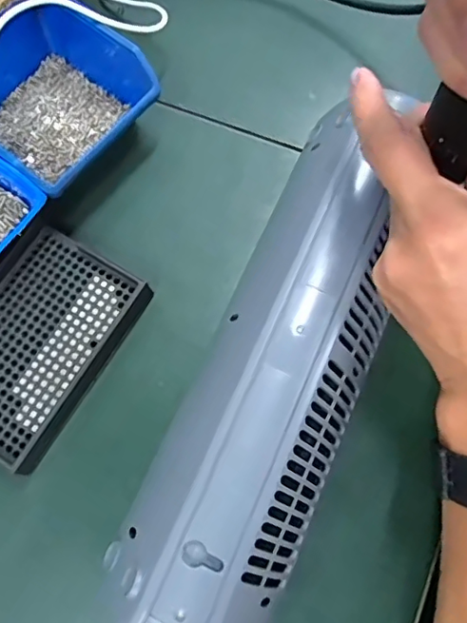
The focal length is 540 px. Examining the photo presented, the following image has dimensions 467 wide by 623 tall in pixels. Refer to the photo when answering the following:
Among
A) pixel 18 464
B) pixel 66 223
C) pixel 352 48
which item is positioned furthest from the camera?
pixel 352 48

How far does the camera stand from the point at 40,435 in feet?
1.04

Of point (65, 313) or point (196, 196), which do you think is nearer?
point (65, 313)

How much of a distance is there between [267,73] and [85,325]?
236 mm

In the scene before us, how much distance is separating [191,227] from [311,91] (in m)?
0.14

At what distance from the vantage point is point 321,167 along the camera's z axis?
0.30 meters

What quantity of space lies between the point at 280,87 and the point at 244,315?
212 millimetres

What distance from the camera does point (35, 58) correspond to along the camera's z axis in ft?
1.29

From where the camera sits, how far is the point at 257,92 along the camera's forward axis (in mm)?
397

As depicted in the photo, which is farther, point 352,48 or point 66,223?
point 352,48

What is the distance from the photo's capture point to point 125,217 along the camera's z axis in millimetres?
372

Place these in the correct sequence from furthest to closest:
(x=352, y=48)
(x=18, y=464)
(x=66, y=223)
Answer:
(x=352, y=48), (x=66, y=223), (x=18, y=464)

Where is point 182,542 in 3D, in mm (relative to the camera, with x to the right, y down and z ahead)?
(-23, 99, 234)

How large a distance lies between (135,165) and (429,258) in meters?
0.24

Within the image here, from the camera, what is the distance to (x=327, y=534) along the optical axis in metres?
0.31

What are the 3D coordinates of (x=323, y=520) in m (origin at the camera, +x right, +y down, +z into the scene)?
(0.051, 0.120, 0.315)

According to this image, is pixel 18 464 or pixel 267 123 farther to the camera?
pixel 267 123

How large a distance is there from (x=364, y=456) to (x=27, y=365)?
210 millimetres

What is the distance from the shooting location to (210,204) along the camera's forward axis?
0.38m

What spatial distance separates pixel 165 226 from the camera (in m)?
0.37

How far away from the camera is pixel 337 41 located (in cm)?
41.4

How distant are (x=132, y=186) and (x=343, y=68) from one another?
185 millimetres

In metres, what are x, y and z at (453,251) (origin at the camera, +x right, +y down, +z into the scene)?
(0.087, -0.024, 0.217)
